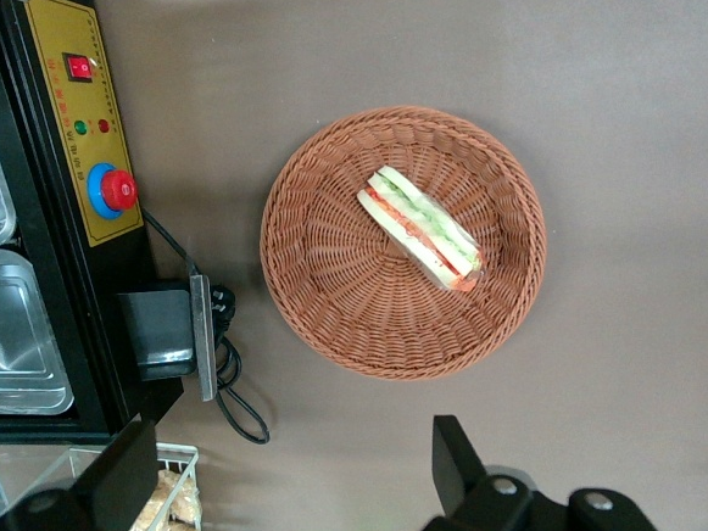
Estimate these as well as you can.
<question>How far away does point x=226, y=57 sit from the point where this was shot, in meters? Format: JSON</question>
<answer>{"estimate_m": 0.508}</answer>
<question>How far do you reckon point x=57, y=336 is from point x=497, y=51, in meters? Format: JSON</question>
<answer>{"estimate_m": 0.523}</answer>
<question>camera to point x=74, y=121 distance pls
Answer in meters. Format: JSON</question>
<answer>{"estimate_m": 0.460}</answer>
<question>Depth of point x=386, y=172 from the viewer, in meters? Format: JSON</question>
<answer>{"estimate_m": 0.474}</answer>
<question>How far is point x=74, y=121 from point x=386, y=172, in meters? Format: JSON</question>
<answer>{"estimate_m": 0.308}</answer>
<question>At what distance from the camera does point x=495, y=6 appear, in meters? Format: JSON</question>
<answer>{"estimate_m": 0.456}</answer>
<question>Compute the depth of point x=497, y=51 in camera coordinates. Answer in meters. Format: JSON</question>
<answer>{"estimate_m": 0.467}</answer>
